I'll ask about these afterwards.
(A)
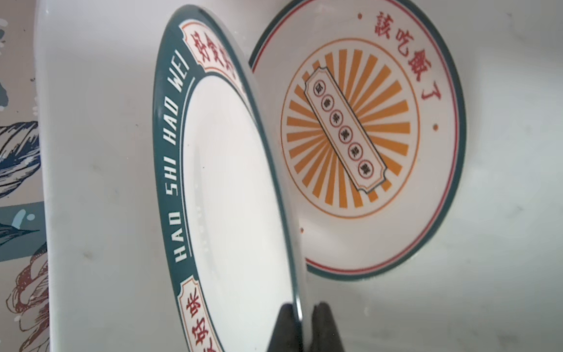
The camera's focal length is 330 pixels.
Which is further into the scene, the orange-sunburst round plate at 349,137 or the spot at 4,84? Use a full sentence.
Seen from the camera, of the orange-sunburst round plate at 349,137 and the spot at 4,84 the further one is the spot at 4,84.
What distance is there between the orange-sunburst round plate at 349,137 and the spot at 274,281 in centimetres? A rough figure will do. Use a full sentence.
A straight line from the orange-sunburst round plate at 349,137 to the spot at 274,281 would be 10 cm long.
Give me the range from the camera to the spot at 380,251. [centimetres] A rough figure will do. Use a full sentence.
In camera coordinates, the spot at 380,251 has a depth of 21 cm.
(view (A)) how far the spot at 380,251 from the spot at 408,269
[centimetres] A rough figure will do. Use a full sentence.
The estimated distance from the spot at 408,269 to the spot at 380,251 is 2 cm.
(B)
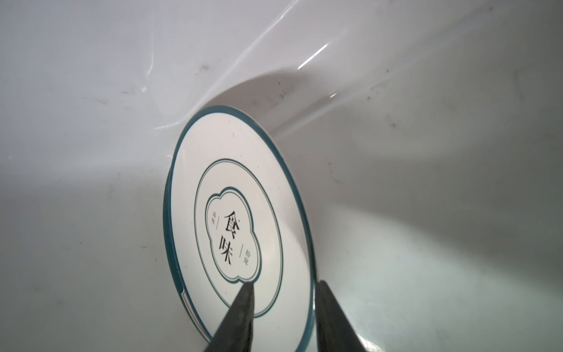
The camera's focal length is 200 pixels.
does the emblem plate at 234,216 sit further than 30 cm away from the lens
no
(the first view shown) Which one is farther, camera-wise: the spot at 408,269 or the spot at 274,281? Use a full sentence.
Between the spot at 408,269 and the spot at 274,281, the object deeper in the scene is the spot at 408,269.
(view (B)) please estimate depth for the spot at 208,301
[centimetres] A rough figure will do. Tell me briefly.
The spot at 208,301 is at a depth of 19 cm.
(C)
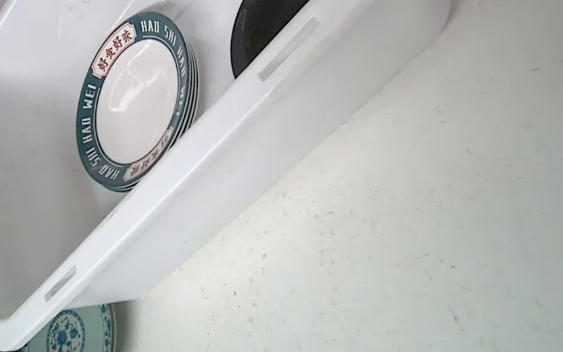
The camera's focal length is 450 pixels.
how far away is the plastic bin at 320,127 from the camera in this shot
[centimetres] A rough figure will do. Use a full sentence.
The depth at the plastic bin at 320,127 is 34 cm.
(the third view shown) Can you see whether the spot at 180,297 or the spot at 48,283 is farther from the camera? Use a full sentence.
Between the spot at 180,297 and the spot at 48,283, the more distant from the lens is the spot at 180,297.
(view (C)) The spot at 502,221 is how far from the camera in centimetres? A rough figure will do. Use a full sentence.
Seen from the camera, the spot at 502,221 lies at a depth of 30 cm.
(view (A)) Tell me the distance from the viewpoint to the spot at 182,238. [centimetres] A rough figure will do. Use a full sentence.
Along the camera's viewing axis, the spot at 182,238 is 22 cm out.
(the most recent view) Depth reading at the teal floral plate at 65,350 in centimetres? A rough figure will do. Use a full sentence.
As far as I can tell, the teal floral plate at 65,350 is 46 cm from the camera.
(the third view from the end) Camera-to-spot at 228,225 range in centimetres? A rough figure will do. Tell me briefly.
The spot at 228,225 is at a depth of 18 cm.
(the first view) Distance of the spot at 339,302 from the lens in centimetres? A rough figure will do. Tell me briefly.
The depth at the spot at 339,302 is 24 cm.
